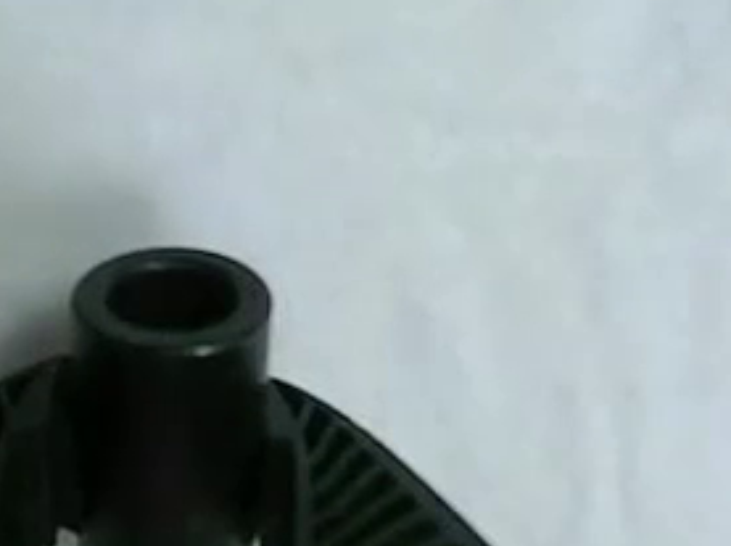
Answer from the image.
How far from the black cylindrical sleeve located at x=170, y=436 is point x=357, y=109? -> Approximately 3.9 cm
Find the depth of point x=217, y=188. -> Approximately 12.3 cm
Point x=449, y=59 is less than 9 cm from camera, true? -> No
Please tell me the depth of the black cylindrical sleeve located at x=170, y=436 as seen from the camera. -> Approximately 11.1 cm
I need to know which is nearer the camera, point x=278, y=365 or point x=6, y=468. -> Point x=6, y=468
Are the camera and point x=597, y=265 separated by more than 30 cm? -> No
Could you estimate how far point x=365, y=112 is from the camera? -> Approximately 12.4 cm
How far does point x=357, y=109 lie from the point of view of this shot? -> Approximately 12.4 cm
